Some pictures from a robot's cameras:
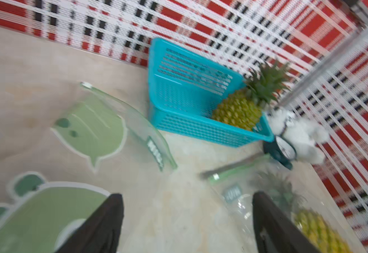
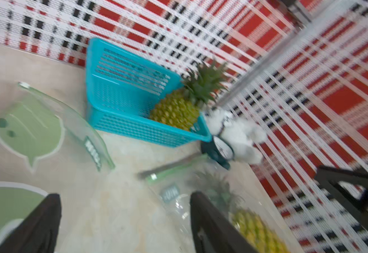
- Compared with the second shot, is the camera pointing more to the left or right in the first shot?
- left
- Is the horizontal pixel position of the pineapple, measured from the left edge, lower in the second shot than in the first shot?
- yes
